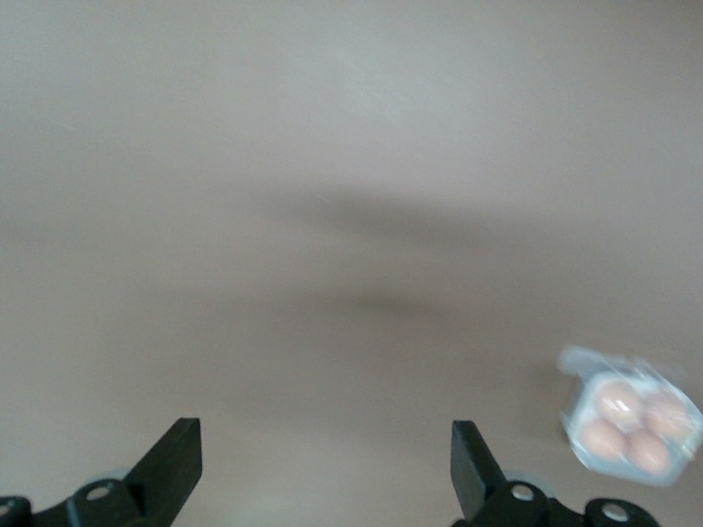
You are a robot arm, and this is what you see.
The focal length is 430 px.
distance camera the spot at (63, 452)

Its depth is about 56.1 centimetres.

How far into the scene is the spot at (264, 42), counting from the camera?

Close to 39.9 centimetres.

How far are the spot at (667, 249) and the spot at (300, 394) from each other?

It's about 42.2 centimetres.

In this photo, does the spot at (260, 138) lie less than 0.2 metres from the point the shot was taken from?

No.

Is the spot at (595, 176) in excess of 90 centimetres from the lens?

No.

